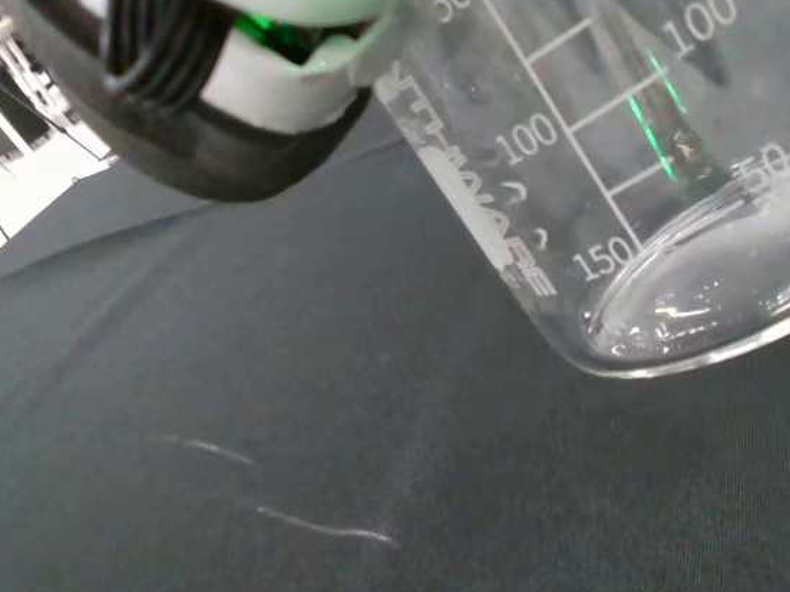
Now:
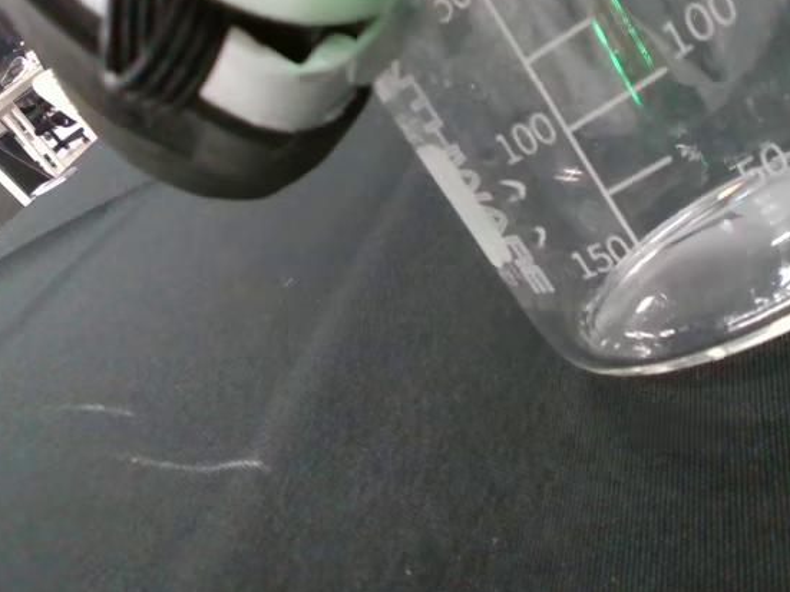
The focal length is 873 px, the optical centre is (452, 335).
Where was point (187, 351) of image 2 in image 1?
[292, 406]
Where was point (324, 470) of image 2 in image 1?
[450, 556]
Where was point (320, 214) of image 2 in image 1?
[406, 285]
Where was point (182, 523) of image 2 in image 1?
[322, 581]
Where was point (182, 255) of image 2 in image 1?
[267, 297]
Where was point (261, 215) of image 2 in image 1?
[344, 271]
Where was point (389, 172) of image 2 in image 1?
[472, 257]
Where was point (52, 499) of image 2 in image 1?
[183, 533]
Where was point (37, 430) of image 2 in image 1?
[149, 458]
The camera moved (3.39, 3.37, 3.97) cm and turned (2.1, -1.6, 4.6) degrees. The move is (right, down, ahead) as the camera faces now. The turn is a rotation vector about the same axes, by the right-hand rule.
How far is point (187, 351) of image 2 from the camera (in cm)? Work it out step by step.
Match in image 1: (292, 406)
Lens distortion: small
Without the rotation = (292, 406) rotated by (-2.1, 1.6, -4.6) degrees = (324, 450)
Shift in x = 324 − 187 = 137 px
Pixels from centre = 324 − 452 = -128 px
Depth = (focal length × move right − pixels from centre × move ahead) ÷ shift = (873 × 3.39 − (-128) × 3.97) ÷ 137 = (2959.47 − (-508.16)) ÷ 137 = 3467.63 ÷ 137 = 25.3 cm
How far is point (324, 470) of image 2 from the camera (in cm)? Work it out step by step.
Match in image 1: (450, 556)
Lens distortion: small
Without the rotation = (450, 556) rotated by (-2.1, 1.6, -4.6) degrees = (494, 589)
Shift in x = 494 − 324 = 170 px
Pixels from centre = 494 − 452 = 42 px
Depth = (focal length × move right − pixels from centre × move ahead) ÷ shift = (873 × 3.39 − 42 × 3.97) ÷ 170 = (2959.47 − 166.74) ÷ 170 = 2792.73 ÷ 170 = 16.4 cm
